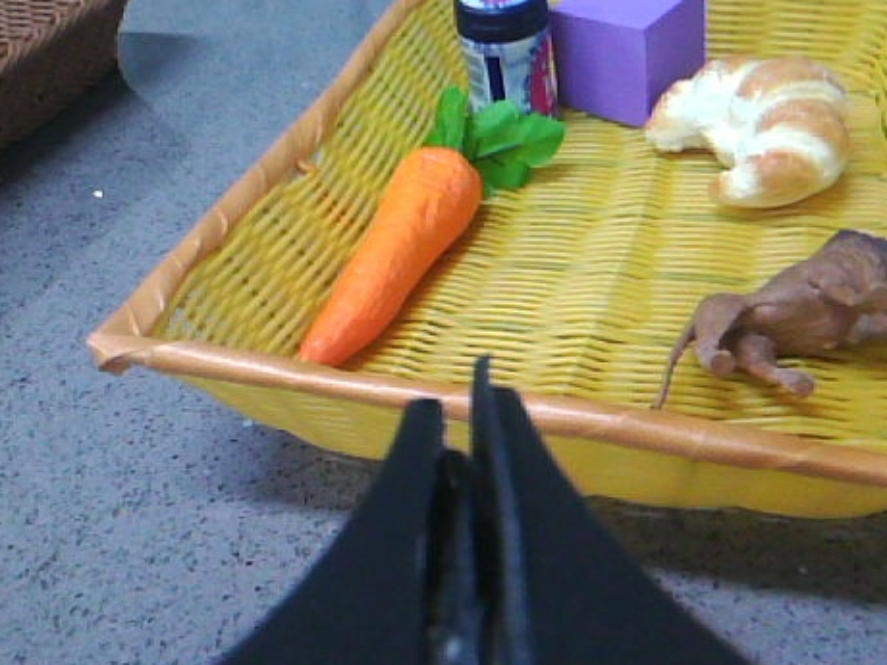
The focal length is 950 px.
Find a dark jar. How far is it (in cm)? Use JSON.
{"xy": [506, 43], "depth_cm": 47.1}
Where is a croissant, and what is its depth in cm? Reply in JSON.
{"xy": [760, 126], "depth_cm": 43.5}
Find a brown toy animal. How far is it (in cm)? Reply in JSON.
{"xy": [810, 313], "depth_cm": 33.7}
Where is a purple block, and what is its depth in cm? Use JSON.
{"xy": [627, 43], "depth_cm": 48.5}
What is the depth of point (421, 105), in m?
0.505
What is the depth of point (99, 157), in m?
0.548
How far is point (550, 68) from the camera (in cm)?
49.6
